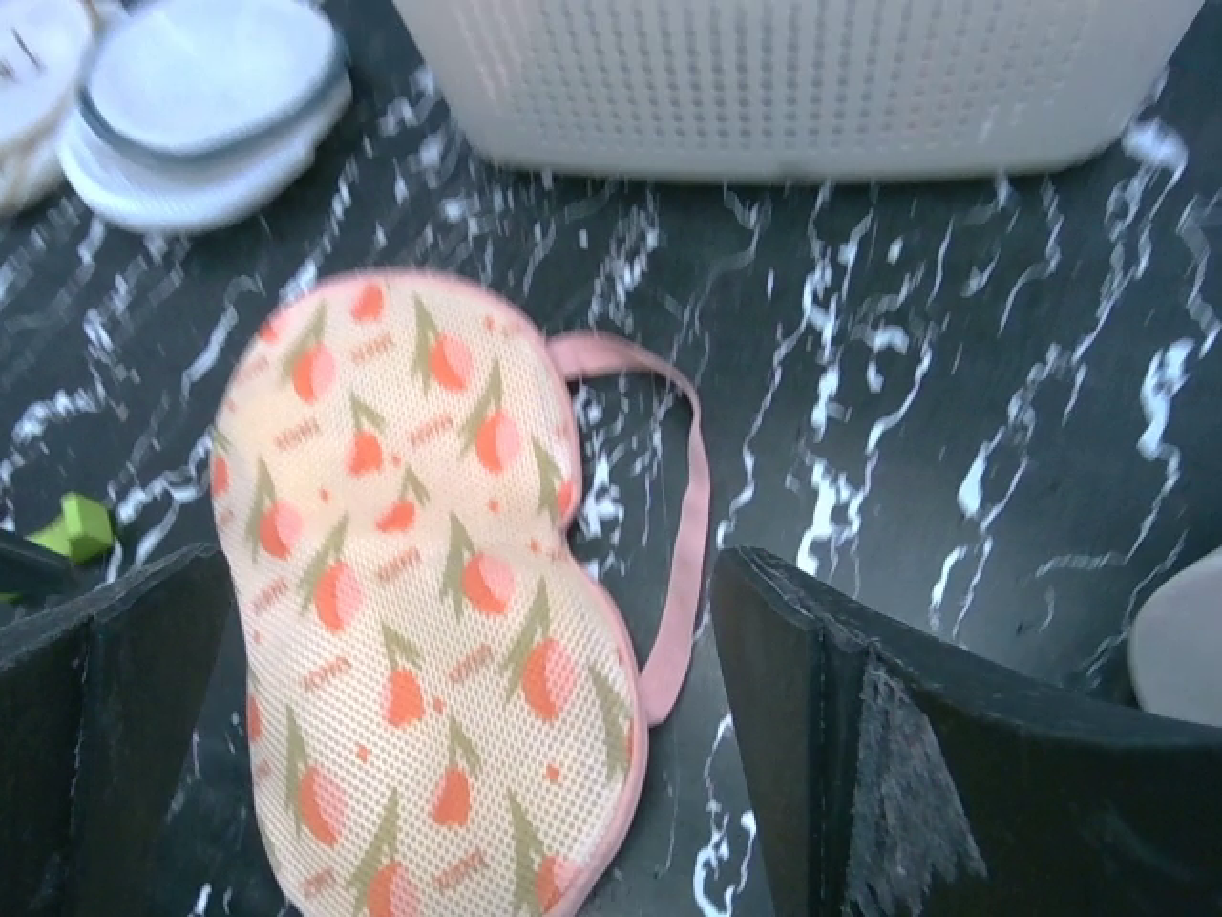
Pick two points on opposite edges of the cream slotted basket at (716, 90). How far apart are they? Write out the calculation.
Actual size ≈ 31.5 cm
Edge pixels: (442, 90), (1148, 90)
Size in the image = 1148 - 442 = 706 px
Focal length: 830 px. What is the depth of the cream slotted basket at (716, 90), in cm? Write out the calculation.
Distance = focal length × actual size / size in the image = 830 × 31.5 / 706 = 37.0 cm
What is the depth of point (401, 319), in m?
0.407
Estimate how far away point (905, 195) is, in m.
0.402
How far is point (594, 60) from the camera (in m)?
0.367
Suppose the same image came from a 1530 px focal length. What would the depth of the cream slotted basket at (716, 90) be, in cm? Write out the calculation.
Distance = focal length × actual size / size in the image = 1530 × 31.5 / 706 = 68.3 cm
